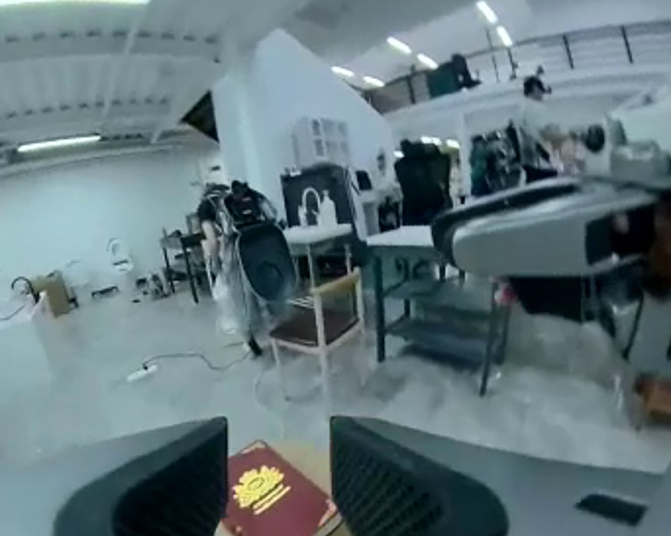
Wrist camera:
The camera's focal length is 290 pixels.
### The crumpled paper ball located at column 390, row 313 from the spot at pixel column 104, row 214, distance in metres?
No crumpled paper ball in view

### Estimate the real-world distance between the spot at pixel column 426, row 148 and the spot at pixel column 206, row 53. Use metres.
2.37 m

